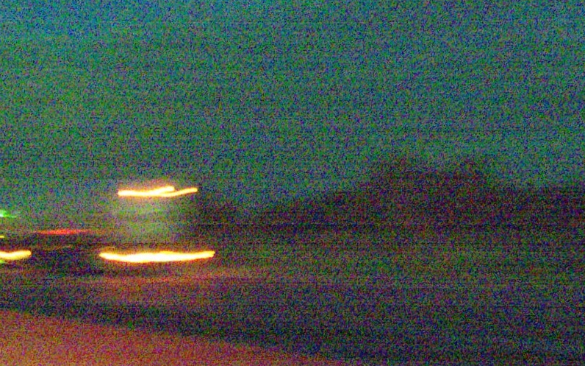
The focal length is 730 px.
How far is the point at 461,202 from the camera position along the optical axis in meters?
37.4

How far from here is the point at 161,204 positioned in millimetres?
23397

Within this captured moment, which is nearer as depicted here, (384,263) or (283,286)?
(283,286)

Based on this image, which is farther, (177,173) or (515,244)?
(515,244)

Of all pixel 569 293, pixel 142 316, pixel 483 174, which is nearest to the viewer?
pixel 142 316

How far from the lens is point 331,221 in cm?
4115

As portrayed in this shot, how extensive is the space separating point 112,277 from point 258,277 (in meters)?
4.94

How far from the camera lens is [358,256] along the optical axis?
1199 inches

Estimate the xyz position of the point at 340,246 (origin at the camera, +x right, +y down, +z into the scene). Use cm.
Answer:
(210, 271, 3216)

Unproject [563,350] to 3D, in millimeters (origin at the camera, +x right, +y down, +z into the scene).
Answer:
(3545, 2122, 9547)

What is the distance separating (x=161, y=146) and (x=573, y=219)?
18.5m

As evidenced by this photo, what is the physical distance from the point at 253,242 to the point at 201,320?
2274 centimetres

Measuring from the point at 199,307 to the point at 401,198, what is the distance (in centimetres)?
2000

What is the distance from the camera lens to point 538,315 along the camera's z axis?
13.2 meters

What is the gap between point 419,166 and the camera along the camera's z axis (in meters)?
38.0

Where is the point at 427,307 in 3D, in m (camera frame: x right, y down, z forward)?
(2.74, 2.45, 14.81)

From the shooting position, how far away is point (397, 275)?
25.2 meters

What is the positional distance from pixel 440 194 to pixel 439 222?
1624 mm

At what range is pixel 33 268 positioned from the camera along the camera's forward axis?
28574mm

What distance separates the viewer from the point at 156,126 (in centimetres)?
2348

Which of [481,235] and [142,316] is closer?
[142,316]

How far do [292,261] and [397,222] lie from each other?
17.0 feet

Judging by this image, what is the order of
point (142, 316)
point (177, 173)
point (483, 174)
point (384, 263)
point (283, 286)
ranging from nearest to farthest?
point (142, 316), point (283, 286), point (177, 173), point (384, 263), point (483, 174)
